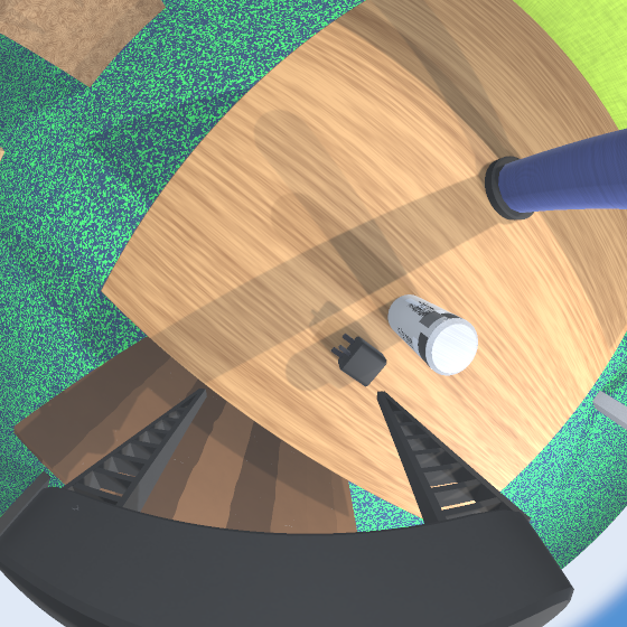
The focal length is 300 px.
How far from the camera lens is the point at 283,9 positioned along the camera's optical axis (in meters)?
0.738

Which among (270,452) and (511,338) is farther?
(270,452)

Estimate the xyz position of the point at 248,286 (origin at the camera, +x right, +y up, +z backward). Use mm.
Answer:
(-79, 33, -356)

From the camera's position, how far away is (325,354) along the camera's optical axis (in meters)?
0.377

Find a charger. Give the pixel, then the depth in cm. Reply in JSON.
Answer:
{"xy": [359, 359], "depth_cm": 34.4}

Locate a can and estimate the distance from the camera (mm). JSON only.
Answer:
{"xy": [433, 334], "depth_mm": 237}

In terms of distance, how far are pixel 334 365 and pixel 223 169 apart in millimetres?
282

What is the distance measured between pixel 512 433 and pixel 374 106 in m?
0.558

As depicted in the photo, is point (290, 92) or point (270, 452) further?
point (270, 452)

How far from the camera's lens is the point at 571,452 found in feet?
4.066

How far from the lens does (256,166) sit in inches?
12.77

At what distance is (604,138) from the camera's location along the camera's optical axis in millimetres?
135

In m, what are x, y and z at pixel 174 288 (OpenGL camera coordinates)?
(-0.177, 0.032, -0.354)

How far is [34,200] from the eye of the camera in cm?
86.2

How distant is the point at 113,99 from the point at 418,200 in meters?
1.261

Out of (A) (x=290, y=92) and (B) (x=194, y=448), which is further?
(B) (x=194, y=448)

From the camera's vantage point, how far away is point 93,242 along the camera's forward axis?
0.923 metres

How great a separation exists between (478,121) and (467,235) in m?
0.170

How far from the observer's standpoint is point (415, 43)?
0.931ft
